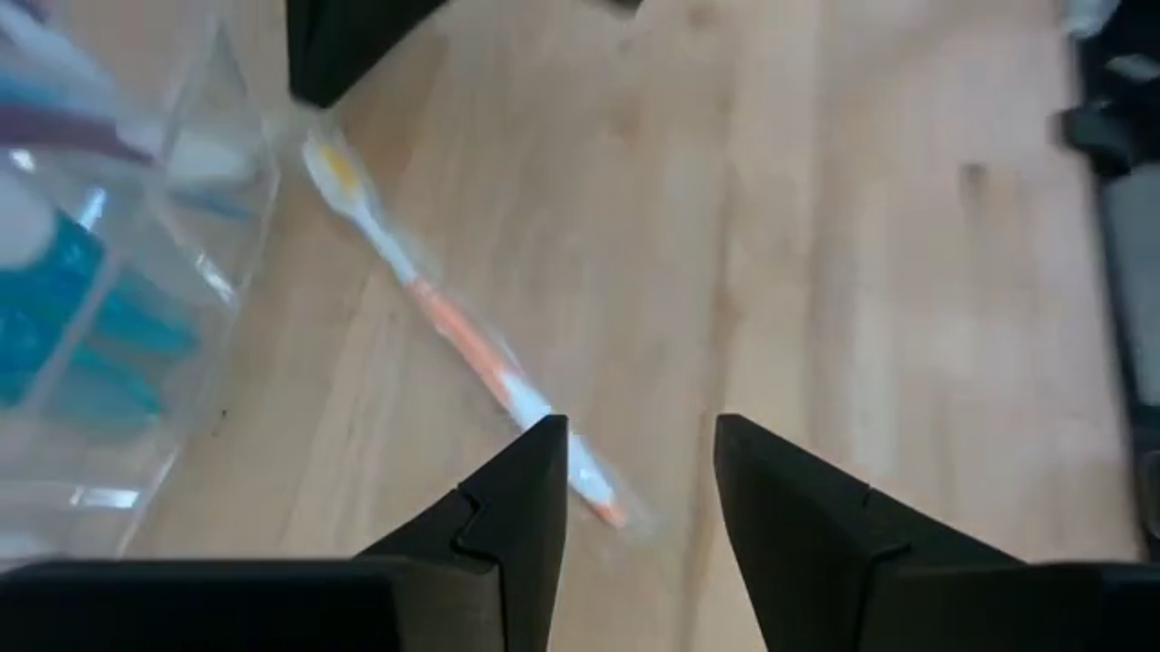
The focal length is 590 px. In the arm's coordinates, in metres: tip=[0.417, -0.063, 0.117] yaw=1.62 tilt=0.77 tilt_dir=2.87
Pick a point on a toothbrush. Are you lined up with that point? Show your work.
Toothbrush: at (332, 163)
Going straight down, the gripper lands at: (526, 494)
Error right in the image ≈ -0.080 m
Error up in the image ≈ 0.120 m
Image right, in the arm's axes = (cos(yaw), sin(yaw)) = (cos(1.62), sin(1.62)) = (-0.049, 0.999)
Image up, in the arm's axes = (-sin(yaw), cos(yaw)) = (-0.999, -0.049)
Move = error right × image right + error up × image up = -0.080 × (-0.049, 0.999) + 0.120 × (-0.999, -0.049) = (-0.116, -0.086) m
Goal = tip + move = (0.417, -0.063) + (-0.116, -0.086) = (0.301, -0.149) m
Distance to move = √((-0.116)² + (-0.086)²) = 0.144 m
Lined up (within 0.02 m)? 0.144 ≥ 0.02, so no
